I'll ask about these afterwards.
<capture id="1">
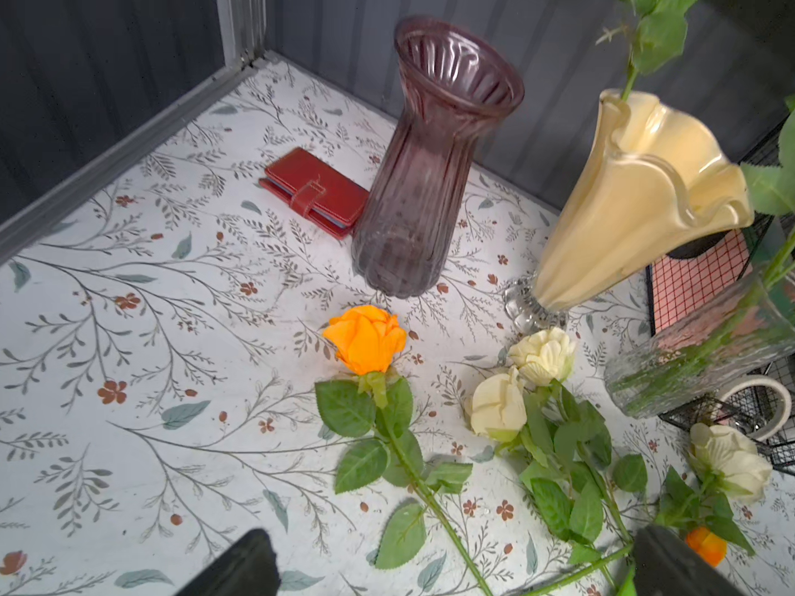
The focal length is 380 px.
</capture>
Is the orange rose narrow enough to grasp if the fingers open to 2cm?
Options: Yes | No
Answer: No
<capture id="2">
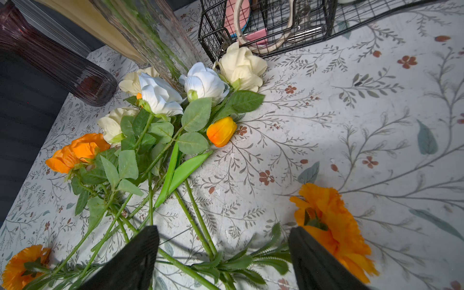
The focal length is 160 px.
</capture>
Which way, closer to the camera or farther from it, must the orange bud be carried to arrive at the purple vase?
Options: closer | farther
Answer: farther
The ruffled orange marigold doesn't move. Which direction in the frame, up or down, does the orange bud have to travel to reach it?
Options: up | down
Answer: down
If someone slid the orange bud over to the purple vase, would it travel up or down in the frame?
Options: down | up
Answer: up
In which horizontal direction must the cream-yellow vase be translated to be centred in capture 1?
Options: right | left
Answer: left
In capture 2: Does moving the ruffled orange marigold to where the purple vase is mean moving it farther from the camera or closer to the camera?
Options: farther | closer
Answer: farther
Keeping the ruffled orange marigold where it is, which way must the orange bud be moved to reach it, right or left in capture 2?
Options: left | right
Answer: right
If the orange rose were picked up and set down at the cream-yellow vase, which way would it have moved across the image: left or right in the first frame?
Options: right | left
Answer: right
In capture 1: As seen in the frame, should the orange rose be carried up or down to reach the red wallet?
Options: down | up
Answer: up
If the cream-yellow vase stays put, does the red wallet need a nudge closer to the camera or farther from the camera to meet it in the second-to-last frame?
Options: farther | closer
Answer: closer
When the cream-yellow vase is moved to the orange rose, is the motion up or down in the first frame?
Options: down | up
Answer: down
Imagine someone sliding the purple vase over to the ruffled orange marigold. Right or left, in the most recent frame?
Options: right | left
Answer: right
